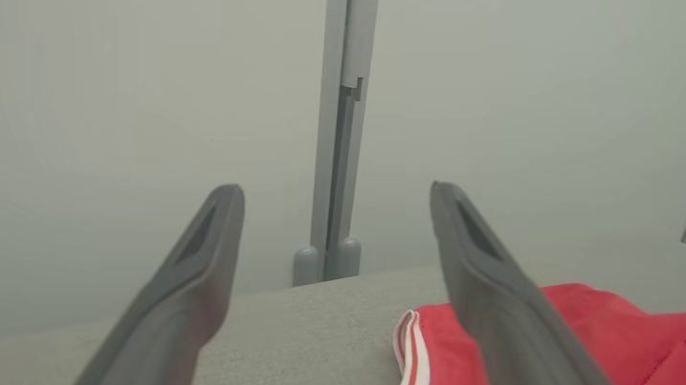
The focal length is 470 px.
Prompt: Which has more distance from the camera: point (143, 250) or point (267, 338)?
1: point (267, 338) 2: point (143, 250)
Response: 2

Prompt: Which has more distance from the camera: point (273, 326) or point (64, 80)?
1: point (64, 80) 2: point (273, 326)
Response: 1

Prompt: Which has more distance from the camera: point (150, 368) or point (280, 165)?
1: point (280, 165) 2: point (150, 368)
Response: 1

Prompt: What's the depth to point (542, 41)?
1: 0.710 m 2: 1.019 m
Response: 1

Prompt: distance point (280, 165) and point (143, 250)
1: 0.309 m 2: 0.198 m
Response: 2

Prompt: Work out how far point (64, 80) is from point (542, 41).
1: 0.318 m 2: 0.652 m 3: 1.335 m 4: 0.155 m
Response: 2

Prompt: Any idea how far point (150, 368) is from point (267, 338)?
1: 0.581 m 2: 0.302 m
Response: 2

